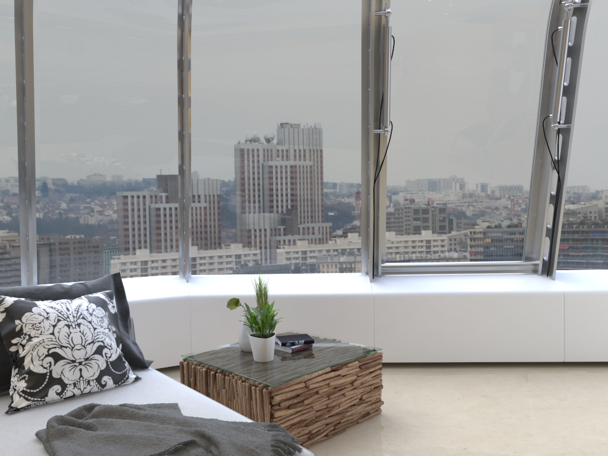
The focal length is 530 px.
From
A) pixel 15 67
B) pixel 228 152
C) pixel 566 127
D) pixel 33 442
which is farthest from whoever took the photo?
pixel 228 152

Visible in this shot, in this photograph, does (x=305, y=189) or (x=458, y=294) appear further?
(x=305, y=189)

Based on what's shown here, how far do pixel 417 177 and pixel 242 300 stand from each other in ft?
6.01

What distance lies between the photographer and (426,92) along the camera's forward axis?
435 cm

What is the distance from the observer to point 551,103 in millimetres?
4228

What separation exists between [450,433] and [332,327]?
4.88 ft

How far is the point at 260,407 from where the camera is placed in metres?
2.79

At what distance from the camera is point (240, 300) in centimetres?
442

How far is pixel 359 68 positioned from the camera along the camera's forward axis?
4.31 meters

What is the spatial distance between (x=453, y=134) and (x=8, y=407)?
3.69 metres

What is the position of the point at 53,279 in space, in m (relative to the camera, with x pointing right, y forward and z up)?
(-2.10, 4.41, -0.43)

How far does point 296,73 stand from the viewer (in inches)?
171

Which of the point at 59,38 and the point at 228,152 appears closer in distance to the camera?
the point at 59,38

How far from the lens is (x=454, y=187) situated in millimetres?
4588

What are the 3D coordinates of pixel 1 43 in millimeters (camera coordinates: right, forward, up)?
(-2144, 3733, 1311)

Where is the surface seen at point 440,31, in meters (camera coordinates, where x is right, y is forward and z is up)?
(1.09, 4.19, 1.56)

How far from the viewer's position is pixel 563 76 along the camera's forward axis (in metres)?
3.98

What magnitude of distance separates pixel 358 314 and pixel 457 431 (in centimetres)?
141

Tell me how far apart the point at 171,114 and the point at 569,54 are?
10.6 ft

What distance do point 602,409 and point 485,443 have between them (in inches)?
40.7

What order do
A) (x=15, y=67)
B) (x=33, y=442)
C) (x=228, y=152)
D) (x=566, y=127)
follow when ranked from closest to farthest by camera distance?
(x=33, y=442) → (x=15, y=67) → (x=566, y=127) → (x=228, y=152)

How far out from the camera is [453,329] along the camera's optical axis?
4333mm
